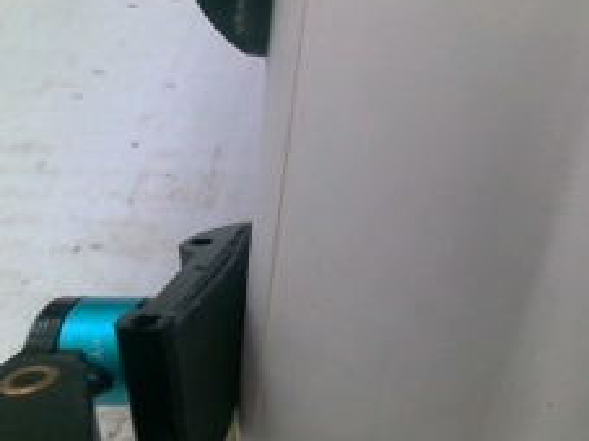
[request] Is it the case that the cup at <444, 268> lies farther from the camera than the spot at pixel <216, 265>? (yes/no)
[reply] No
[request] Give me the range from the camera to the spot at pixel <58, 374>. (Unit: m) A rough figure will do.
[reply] The depth is 0.07 m.
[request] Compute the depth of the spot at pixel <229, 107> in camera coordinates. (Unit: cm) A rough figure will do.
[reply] I'd say 24 cm.
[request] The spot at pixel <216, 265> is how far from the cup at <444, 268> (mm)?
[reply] Estimated: 40 mm.
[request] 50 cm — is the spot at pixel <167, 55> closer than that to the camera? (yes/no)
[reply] Yes
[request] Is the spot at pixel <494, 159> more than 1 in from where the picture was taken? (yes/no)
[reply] Yes
